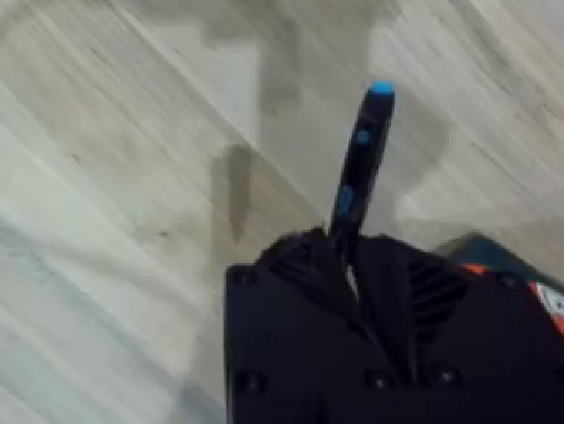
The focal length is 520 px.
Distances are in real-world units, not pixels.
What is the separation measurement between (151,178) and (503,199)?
0.210 metres

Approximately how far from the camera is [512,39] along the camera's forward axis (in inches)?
11.85

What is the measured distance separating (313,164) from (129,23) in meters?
0.130

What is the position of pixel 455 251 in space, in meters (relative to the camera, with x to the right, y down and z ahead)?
(0.102, 0.023, 0.324)

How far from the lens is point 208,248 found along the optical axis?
314mm

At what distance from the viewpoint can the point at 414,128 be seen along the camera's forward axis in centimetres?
30.9

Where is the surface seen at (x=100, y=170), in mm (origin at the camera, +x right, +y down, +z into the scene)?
(-107, -25, 293)

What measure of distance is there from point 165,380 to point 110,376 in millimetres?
37

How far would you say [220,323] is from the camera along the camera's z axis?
1.078ft

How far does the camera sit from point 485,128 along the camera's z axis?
31.4cm

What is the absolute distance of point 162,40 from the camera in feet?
0.910

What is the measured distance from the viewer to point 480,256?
31.7 centimetres

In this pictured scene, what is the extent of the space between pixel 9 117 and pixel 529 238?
31.7 cm

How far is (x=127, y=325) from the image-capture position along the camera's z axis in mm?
322

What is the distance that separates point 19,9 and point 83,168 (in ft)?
0.303

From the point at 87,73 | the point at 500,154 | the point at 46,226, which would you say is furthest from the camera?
the point at 500,154

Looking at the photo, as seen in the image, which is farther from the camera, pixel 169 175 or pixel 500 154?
pixel 500 154

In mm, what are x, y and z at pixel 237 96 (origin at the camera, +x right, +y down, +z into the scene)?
(-25, -65, 291)

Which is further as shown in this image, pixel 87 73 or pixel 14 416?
pixel 14 416

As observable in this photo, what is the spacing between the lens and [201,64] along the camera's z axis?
0.930ft

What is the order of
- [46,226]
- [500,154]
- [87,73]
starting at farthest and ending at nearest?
[500,154] → [46,226] → [87,73]

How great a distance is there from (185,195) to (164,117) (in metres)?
0.048

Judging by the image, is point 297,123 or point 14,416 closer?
point 297,123
